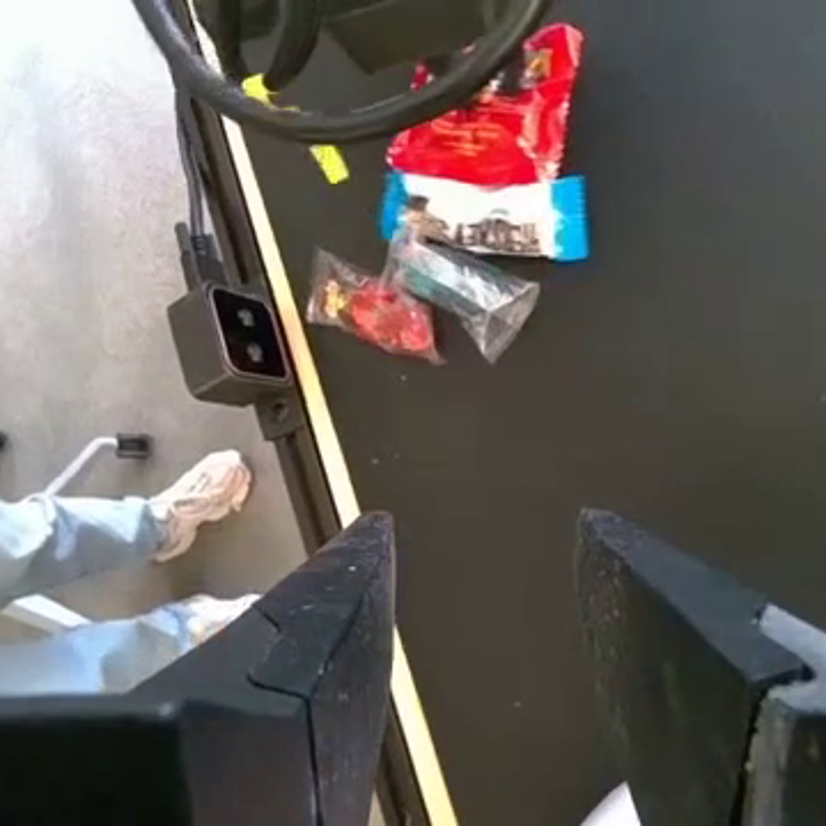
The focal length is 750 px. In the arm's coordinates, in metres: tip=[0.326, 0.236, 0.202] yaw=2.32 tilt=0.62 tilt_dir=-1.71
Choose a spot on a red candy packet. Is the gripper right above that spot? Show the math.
Red candy packet: at (494, 141)
Going straight down, the gripper lands at: (666, 516)
Offset right in the picture ≈ -0.065 m
Offset up in the picture ≈ 0.162 m
Picture right, in the arm's axes = (cos(yaw), sin(yaw)) = (cos(2.32), sin(2.32)) = (-0.681, 0.732)
Picture up, in the arm's axes = (-sin(yaw), cos(yaw)) = (-0.732, -0.681)
Move = offset right × picture right + offset up × picture up = -0.065 × (-0.681, 0.732) + 0.162 × (-0.732, -0.681) = (-0.074, -0.158) m
New position = tip + move = (0.326, 0.236) + (-0.074, -0.158) = (0.252, 0.078) m
Length of the move = √((-0.074)² + (-0.158)²) = 0.174 m
Lined up (within 0.02 m)? 0.174 ≥ 0.02, so no
